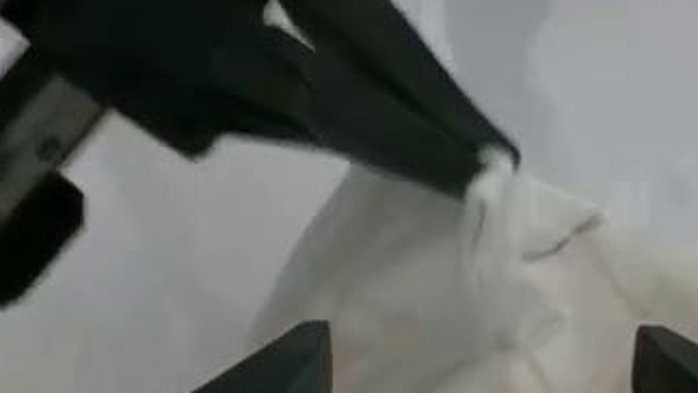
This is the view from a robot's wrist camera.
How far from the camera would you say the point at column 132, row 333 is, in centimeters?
27.2

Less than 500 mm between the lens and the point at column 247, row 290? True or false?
true

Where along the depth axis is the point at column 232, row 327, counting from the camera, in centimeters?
26.6

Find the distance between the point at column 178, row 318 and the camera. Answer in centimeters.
27.3

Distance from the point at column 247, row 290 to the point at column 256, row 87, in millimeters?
163

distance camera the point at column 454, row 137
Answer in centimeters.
12.4

